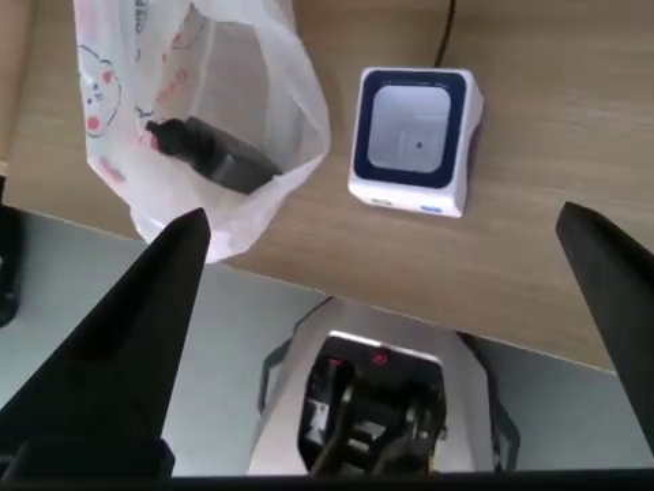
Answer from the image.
Q: Which direction, right or left, would a robot push the bottle to get it to the scanner?
A: right
Q: The bag seen at (116, 82) is the target. Which way does the scanner have to move in the image to reach it, right or left?
A: left
